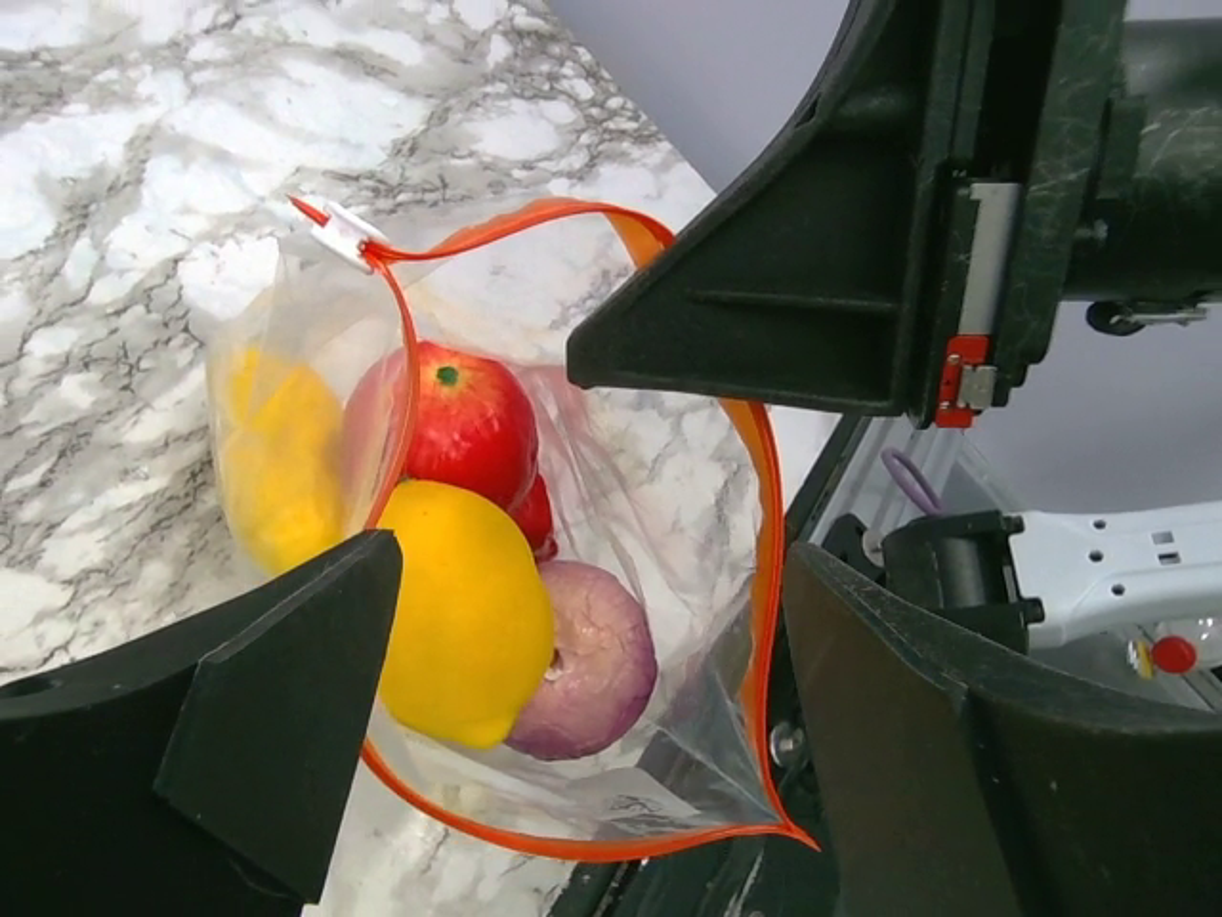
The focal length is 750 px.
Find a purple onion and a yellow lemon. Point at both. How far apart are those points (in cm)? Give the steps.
Purple onion: pixel (602, 660), depth: about 27.1 cm
Yellow lemon: pixel (459, 614), depth: about 22.3 cm
Difference across the image: about 4.9 cm
Depth difference = 27.1 - 22.3 = 4.8 cm
Distance = sqrt(difference across the image^2 + depth difference^2) = sqrt(4.9^2 + 4.8^2) = 6.9 cm
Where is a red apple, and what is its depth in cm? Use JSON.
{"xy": [459, 423], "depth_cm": 26.9}
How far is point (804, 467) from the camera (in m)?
0.566
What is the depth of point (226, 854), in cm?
8.6
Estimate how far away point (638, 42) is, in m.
0.633
